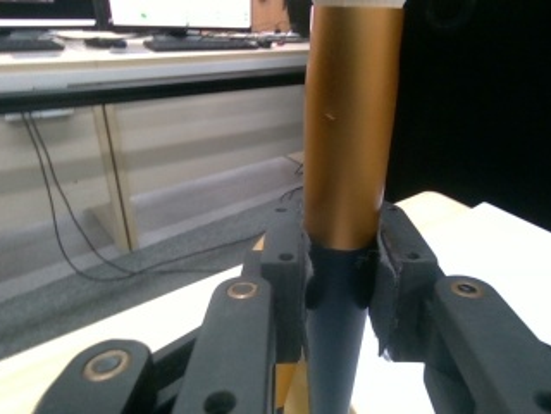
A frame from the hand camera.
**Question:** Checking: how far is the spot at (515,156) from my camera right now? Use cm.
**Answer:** Roughly 100.1 cm.

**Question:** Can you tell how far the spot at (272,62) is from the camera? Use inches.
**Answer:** Roughly 57.6 in.

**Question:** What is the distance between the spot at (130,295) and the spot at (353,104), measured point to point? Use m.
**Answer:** Roughly 1.385 m.

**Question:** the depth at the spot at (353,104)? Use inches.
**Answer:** Roughly 2.9 in.

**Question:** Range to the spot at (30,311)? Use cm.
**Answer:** Roughly 123.7 cm.

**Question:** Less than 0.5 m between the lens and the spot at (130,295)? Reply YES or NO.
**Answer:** NO.

